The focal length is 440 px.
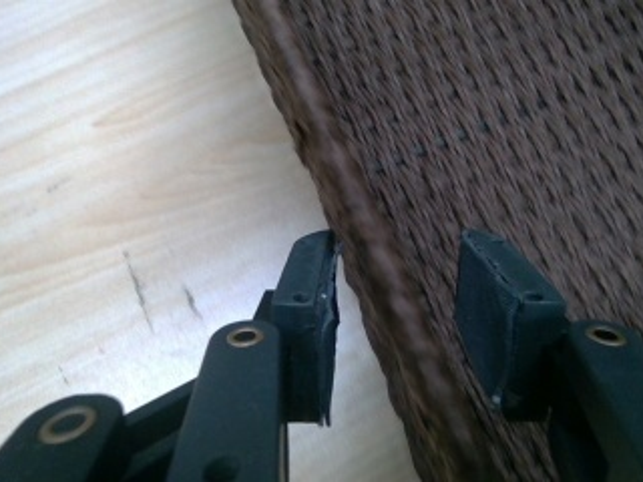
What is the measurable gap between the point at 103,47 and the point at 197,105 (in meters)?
0.07

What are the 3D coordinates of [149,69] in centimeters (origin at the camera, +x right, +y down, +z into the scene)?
(-9.9, -10.0, 25.9)

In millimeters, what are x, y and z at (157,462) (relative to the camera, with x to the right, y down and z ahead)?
(-23, 31, 62)

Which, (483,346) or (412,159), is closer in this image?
(483,346)

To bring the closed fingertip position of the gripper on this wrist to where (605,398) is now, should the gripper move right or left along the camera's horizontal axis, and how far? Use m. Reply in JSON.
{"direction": "right", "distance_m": 0.019}

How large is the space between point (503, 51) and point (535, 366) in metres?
0.21

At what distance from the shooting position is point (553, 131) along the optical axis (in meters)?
0.21

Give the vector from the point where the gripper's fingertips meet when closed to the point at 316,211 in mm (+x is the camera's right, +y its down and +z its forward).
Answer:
(-20, -17, 111)

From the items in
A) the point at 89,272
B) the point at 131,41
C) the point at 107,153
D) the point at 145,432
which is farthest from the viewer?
the point at 131,41

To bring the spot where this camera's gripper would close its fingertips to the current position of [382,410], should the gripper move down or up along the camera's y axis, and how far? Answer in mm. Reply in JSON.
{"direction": "down", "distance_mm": 71}

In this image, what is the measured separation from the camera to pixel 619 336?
2.60 inches

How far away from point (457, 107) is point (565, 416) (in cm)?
18.2

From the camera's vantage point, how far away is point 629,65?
0.726 ft

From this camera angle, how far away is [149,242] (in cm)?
22.3

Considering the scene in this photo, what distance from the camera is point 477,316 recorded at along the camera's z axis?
87mm

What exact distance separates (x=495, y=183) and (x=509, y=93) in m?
0.05

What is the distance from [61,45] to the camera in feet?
0.89

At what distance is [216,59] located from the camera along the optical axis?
0.26m

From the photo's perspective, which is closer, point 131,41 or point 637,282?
point 637,282

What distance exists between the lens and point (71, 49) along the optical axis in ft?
0.88

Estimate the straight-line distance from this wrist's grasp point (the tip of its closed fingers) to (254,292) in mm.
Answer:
113

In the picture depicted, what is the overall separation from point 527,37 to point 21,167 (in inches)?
11.14

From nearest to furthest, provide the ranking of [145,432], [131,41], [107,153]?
[145,432]
[107,153]
[131,41]

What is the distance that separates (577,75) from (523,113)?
0.132ft

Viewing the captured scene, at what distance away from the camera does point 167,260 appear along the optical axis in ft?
0.72

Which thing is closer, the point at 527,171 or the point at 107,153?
the point at 527,171

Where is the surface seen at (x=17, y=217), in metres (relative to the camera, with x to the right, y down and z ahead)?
(-0.156, -0.012, 0.234)
